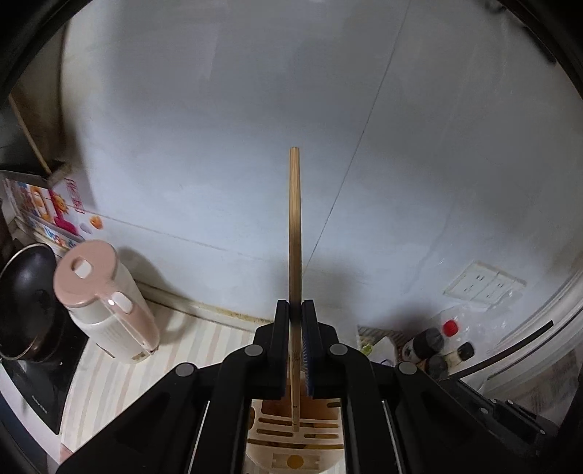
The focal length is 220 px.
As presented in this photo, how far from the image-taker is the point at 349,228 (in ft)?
0.900

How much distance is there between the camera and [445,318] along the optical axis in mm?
366

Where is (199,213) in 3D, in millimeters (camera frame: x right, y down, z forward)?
(-129, -46, 282)

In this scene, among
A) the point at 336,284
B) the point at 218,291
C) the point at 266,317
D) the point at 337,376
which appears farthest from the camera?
the point at 266,317

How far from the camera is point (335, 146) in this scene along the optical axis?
8.07 inches

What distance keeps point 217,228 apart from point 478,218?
0.373m

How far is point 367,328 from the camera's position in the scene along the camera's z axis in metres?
0.447

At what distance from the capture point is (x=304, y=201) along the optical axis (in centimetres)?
25.5

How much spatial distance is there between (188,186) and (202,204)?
30 millimetres

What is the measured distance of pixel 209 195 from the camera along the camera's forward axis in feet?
0.857

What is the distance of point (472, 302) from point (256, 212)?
1.574 feet

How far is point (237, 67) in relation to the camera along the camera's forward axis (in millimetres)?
153

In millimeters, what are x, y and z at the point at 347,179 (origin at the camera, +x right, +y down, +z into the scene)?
(59, -74, 229)

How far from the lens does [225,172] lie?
23.7cm

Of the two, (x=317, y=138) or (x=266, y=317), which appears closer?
(x=317, y=138)

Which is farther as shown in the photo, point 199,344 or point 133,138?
point 199,344

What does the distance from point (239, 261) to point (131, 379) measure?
1.190 feet
